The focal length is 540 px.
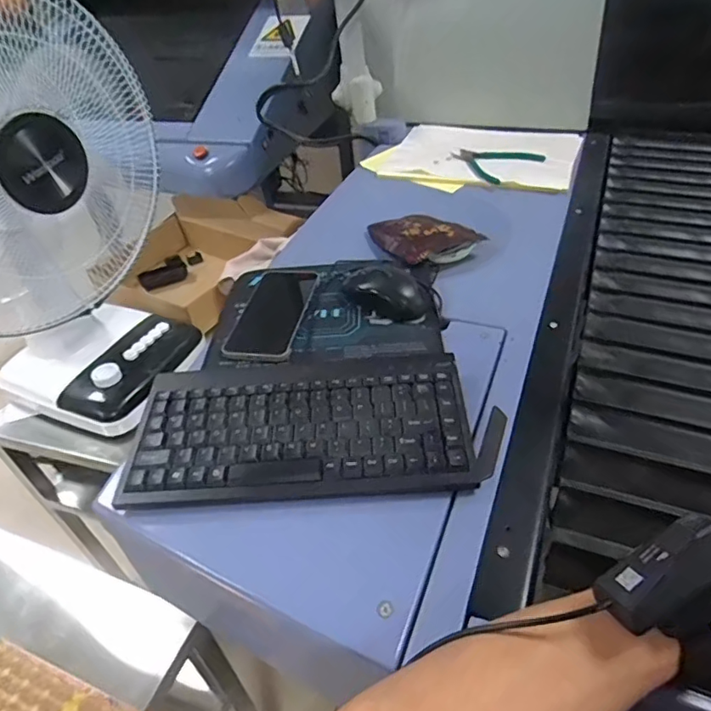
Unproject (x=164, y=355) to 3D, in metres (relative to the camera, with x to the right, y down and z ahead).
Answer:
(-0.336, 0.000, 0.943)

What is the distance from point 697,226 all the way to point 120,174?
864mm

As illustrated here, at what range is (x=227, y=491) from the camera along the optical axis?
0.436 metres

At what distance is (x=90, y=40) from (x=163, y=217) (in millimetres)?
596

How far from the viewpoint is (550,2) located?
34.93 inches

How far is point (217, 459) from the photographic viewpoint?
45.6 cm

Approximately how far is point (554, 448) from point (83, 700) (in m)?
0.575

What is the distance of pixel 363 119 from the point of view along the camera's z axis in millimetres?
1018

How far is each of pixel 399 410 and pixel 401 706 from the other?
237 millimetres

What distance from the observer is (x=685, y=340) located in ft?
1.803

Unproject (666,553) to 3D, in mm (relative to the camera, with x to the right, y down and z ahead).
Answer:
(167, 106, 290)

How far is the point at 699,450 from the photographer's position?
1.497ft

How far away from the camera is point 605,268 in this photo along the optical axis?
0.652m

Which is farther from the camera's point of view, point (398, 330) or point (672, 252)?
point (672, 252)

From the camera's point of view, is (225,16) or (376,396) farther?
(225,16)

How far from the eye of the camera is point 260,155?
1.491 metres

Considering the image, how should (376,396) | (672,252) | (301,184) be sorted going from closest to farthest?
(376,396) → (672,252) → (301,184)

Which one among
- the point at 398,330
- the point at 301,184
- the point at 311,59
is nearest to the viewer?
the point at 398,330

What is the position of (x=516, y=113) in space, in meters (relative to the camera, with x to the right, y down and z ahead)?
(0.333, -0.500, 1.090)

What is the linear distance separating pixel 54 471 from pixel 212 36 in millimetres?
1490

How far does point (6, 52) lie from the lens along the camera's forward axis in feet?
2.419

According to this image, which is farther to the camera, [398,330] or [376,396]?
[398,330]

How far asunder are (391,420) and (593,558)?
18.3 centimetres
